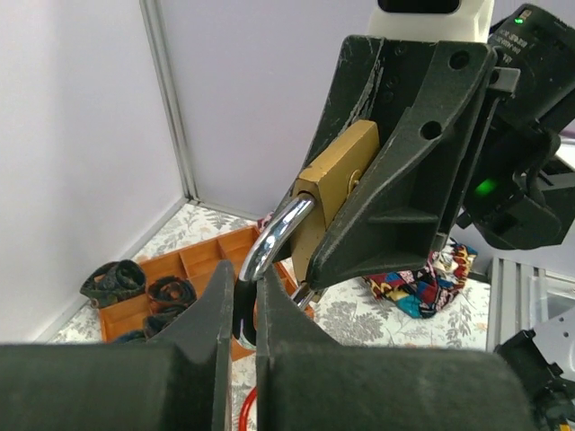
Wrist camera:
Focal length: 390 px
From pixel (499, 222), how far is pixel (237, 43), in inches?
25.3 in.
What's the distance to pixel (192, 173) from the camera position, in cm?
101.1 cm.
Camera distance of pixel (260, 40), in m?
0.734 m.
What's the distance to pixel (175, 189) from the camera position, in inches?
39.0 in.
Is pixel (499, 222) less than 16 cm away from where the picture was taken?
Nope.
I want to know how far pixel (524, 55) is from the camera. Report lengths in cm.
22.6 cm.
